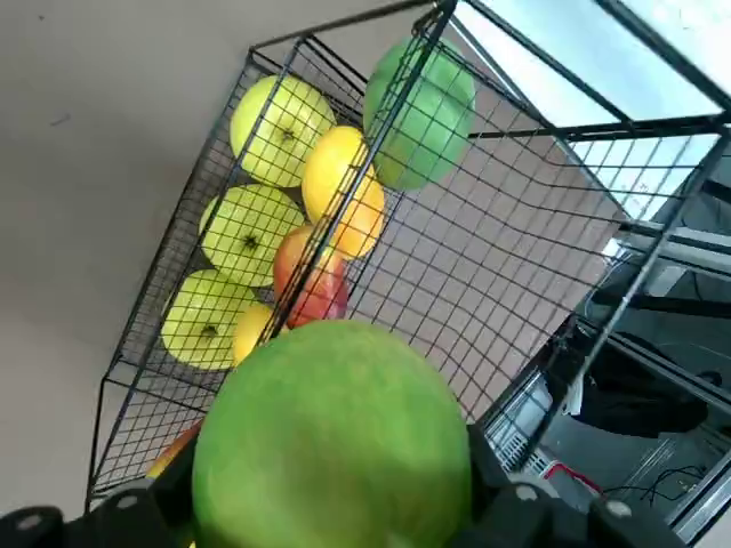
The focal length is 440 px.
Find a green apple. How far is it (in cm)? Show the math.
Location: (255, 217)
Endpoints: (227, 278), (275, 188)
Size in the image = sqrt((275 - 227)^2 + (278 - 188)^2) = 102 px
Real size: about 10.5 cm
Distance = focal length * real size / size in the image = 440 * 10.5 / 102 = 45.3 cm
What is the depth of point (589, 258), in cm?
65.5
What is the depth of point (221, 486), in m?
0.101
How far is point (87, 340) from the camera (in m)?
0.531
